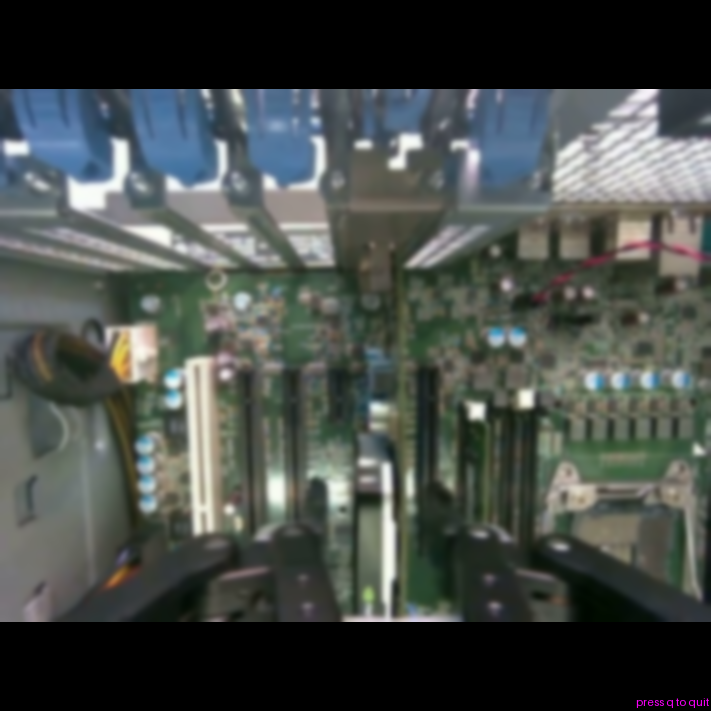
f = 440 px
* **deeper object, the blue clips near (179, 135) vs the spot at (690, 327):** The spot at (690, 327).
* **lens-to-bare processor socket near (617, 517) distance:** 8.2 inches.
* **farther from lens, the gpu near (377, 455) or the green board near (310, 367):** The green board.
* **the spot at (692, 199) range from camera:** 6.4 inches.
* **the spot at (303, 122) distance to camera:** 3.1 inches.
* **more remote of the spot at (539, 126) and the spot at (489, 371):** The spot at (489, 371).
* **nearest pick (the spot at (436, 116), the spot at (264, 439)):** The spot at (436, 116).
